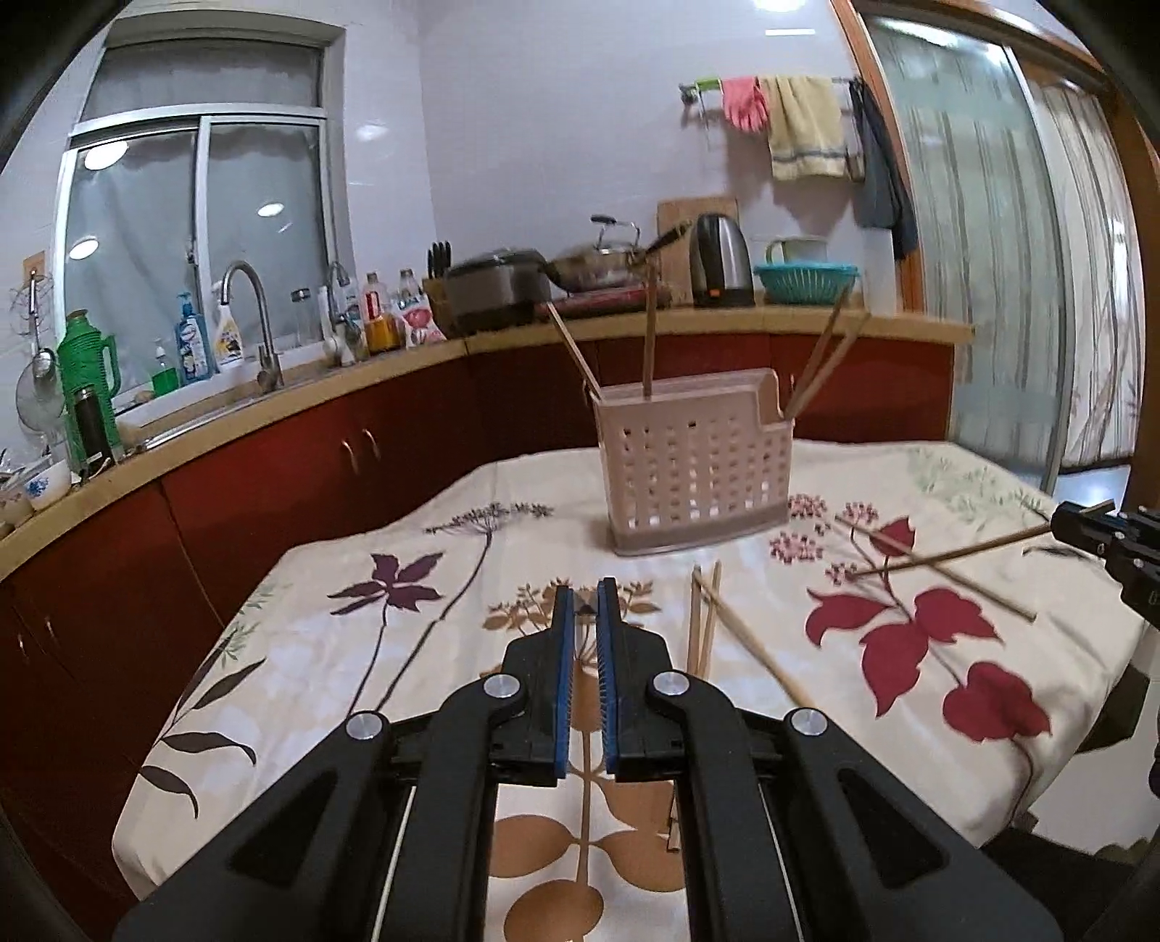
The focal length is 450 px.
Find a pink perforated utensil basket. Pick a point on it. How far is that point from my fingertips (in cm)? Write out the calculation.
Where the fingertips would meet: at (582, 603), depth ≈ 13.1 cm
Pink perforated utensil basket: at (698, 456), depth ≈ 37.6 cm
Forward = object depth - fingertip depth = 37.6 - 13.1 = 24.5 cm
Right of the fingertips ≈ 10.0 cm
Down from the fingertips ≈ -6.2 cm
Distance = √(forward² + right² + down²) = √(24.5² + 10.0² + (-6.2)²) = 27.2 cm
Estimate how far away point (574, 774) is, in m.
0.211
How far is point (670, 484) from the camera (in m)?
0.385
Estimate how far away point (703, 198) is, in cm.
111.7
